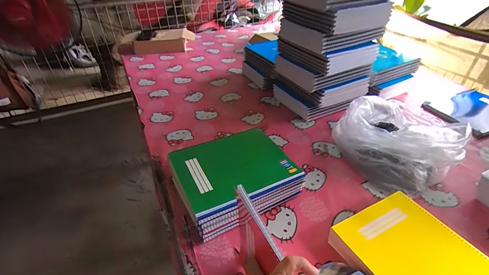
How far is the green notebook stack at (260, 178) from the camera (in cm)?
60.9
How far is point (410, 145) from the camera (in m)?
0.606
